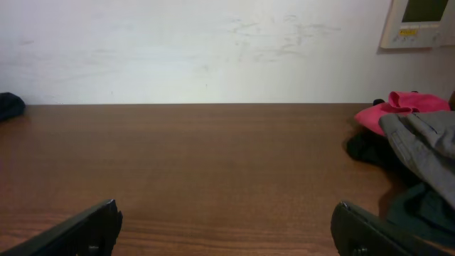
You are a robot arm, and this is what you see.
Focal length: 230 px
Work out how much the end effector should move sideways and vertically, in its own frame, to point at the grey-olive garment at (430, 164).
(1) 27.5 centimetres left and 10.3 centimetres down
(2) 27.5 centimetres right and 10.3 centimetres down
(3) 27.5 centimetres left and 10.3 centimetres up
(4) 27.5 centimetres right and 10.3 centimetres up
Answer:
2
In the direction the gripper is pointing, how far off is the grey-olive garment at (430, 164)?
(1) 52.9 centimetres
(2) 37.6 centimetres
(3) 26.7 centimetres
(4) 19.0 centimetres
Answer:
4
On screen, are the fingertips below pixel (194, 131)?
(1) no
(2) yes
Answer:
2
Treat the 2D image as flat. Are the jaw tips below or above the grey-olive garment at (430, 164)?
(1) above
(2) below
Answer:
2
